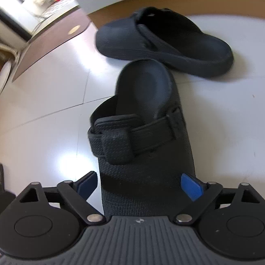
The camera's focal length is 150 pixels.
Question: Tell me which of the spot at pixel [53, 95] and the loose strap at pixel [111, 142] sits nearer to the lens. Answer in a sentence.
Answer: From the camera's viewpoint, the closer of the spot at pixel [53, 95] and the loose strap at pixel [111, 142] is the loose strap at pixel [111, 142].

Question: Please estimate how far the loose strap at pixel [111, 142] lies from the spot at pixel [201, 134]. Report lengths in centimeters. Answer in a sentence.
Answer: The straight-line distance between the loose strap at pixel [111, 142] and the spot at pixel [201, 134] is 13.5 centimeters.

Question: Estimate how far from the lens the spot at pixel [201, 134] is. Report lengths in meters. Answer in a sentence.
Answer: The range from the camera to the spot at pixel [201, 134] is 0.193 meters.

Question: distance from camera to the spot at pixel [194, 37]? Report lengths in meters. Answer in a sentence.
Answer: The camera is separated from the spot at pixel [194, 37] by 0.222 meters.

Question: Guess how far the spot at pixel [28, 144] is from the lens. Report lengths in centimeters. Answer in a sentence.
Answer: In camera coordinates, the spot at pixel [28, 144] has a depth of 34.1 centimeters.

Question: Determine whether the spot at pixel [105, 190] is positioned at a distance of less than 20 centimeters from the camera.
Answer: Yes.

